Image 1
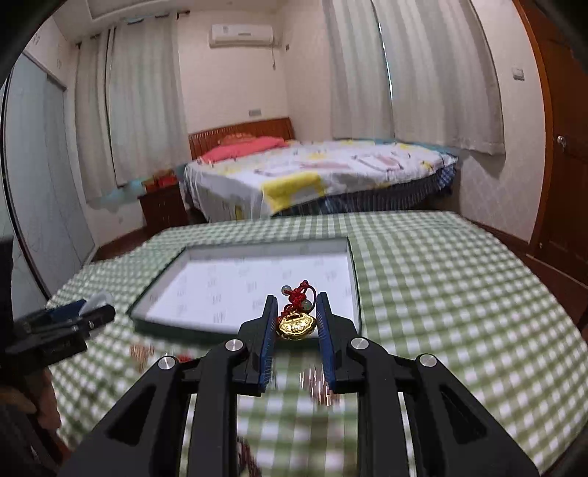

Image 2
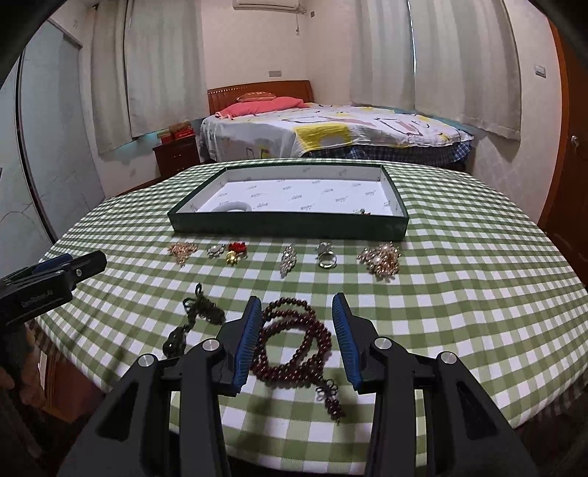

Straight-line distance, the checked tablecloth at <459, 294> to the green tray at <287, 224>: 21 cm.
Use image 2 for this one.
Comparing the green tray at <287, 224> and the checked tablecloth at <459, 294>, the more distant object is the green tray.
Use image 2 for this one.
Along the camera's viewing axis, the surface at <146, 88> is 152 cm out.
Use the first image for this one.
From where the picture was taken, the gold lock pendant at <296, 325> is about 11 cm away.
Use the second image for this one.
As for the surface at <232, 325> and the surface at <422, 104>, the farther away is the surface at <422, 104>.
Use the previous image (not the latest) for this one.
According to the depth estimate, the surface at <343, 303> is 29 cm from the camera.
